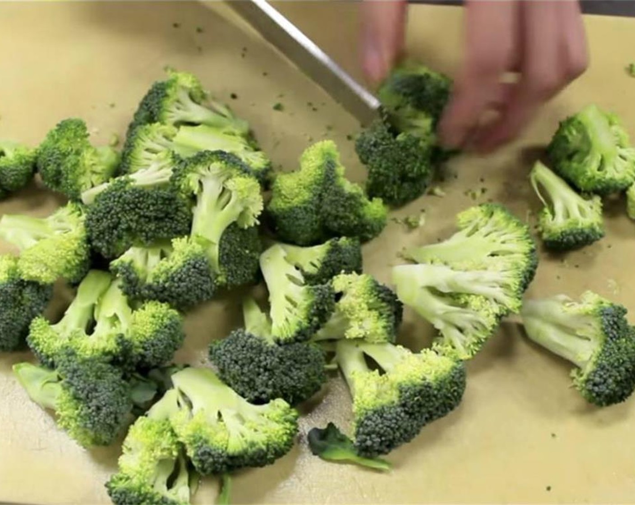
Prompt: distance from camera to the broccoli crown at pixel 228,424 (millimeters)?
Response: Its depth is about 639 mm.

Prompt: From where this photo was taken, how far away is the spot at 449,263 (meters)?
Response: It's about 0.680 m away.

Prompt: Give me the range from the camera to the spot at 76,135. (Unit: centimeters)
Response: It's 69.9 cm away.

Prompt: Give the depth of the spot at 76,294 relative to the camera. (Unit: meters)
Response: About 0.684 m.

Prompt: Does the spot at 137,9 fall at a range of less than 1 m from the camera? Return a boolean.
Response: true

